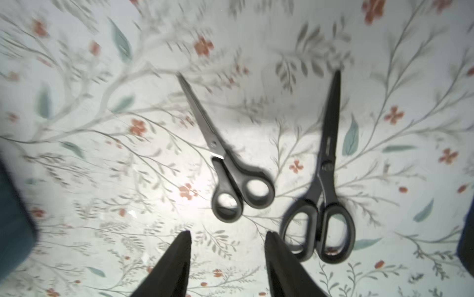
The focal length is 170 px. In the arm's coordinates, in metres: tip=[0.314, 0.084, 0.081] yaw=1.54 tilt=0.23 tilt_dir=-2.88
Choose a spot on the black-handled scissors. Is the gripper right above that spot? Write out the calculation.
Black-handled scissors: at (320, 213)
Spot straight below the gripper: (235, 186)
Gap right in the image ≈ 0.079 m
Gap up in the image ≈ -0.023 m
Image right, in the arm's axes = (cos(yaw), sin(yaw)) = (cos(1.54), sin(1.54)) = (0.031, 1.000)
Image up, in the arm's axes = (-sin(yaw), cos(yaw)) = (-1.000, 0.031)
Move = gap right × image right + gap up × image up = 0.079 × (0.031, 1.000) + (-0.023) × (-1.000, 0.031) = (0.025, 0.078) m
Target = tip + move = (0.314, 0.084) + (0.025, 0.078) = (0.339, 0.162) m
Length of the move = √(0.025² + 0.078²) = 0.082 m
Lined up (within 0.02 m)? 0.082 ≥ 0.02, so no
